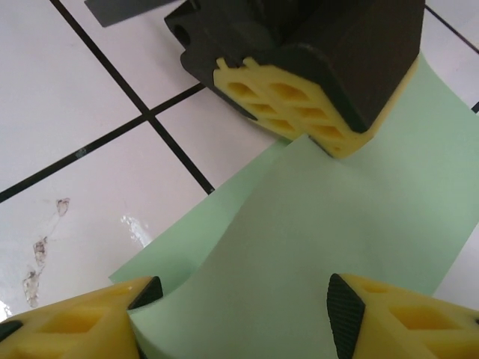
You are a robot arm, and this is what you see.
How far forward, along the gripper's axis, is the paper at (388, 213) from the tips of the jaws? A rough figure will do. Approx. 4 centimetres
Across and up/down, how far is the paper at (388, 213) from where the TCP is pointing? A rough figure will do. Right by 6 centimetres, then up by 0 centimetres
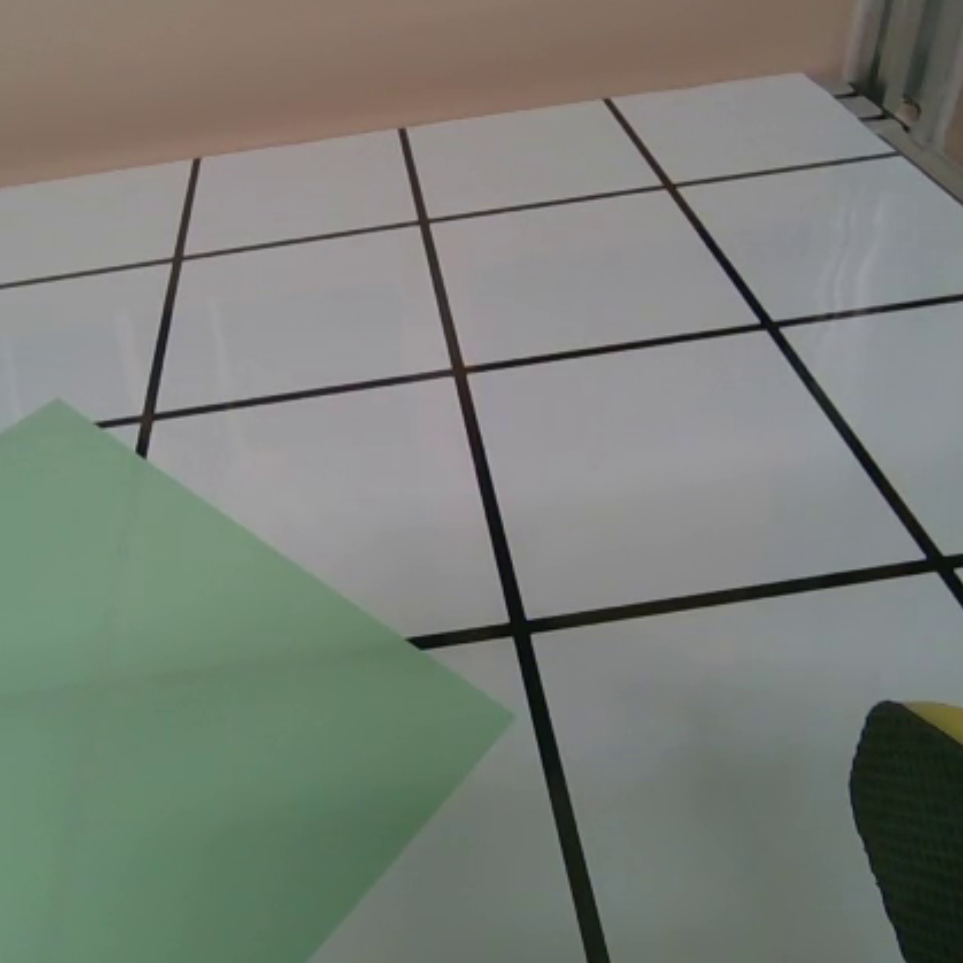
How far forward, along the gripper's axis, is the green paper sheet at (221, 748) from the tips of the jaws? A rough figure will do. Approx. 8 centimetres
